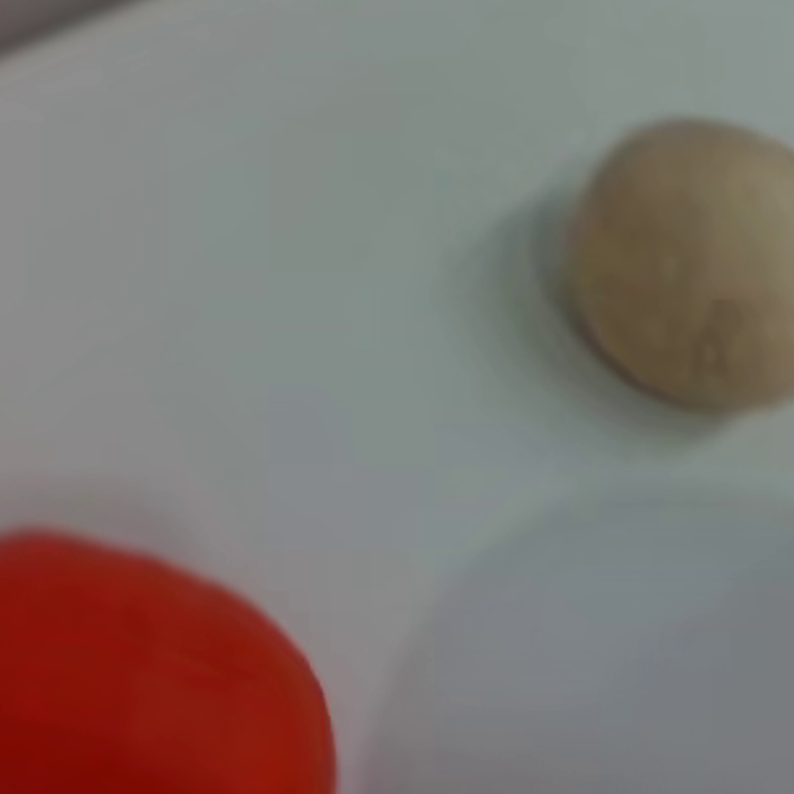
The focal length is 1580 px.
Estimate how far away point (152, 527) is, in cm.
30.2
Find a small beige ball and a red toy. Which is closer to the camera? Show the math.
Small beige ball: pixel (714, 285), depth ≈ 31.2 cm
Red toy: pixel (32, 706), depth ≈ 22.0 cm
Depths: 22.0 < 31.2
Closer to the camera: red toy
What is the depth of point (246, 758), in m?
0.23
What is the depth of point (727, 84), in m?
0.40
